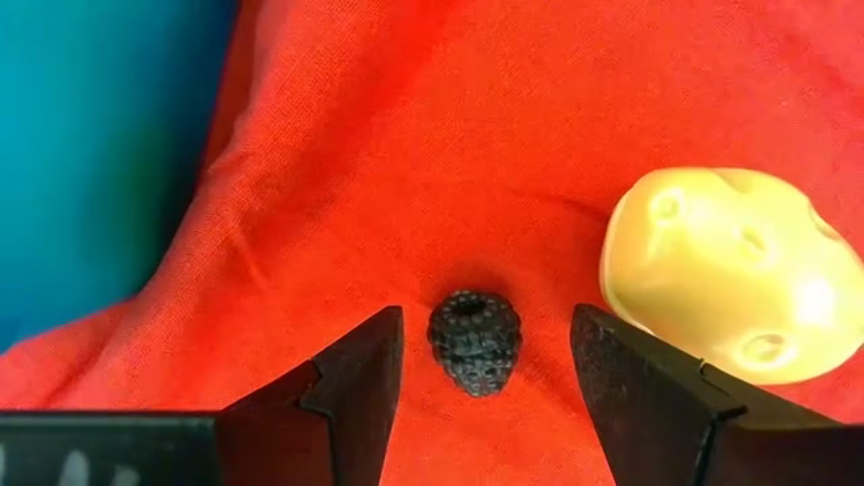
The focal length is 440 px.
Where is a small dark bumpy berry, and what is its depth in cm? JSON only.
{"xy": [475, 340], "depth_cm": 11.2}
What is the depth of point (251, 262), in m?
0.122
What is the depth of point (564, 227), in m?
0.120
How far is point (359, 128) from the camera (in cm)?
12.0
